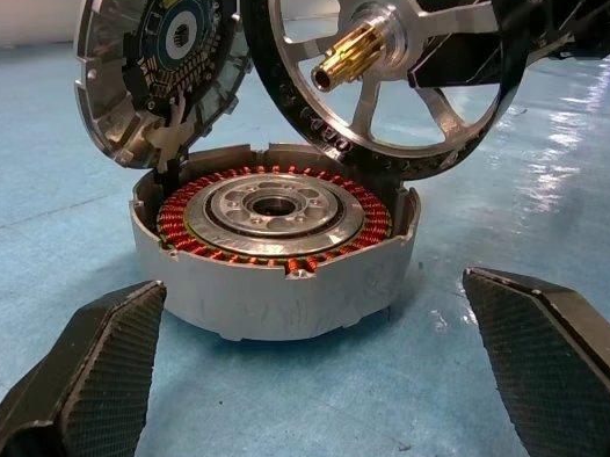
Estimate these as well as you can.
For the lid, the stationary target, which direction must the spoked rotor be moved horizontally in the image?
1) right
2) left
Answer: 2) left
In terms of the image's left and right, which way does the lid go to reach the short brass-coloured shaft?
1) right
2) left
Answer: 1) right
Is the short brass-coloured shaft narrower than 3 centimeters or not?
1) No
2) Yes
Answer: 2) Yes
